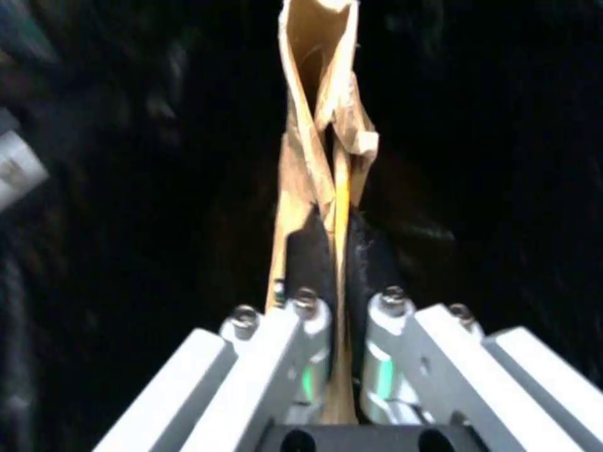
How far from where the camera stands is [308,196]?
138 mm

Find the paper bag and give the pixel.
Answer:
(321, 125)

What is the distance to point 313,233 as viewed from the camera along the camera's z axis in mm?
116

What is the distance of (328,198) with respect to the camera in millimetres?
120

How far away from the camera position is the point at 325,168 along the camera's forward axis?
0.12 meters
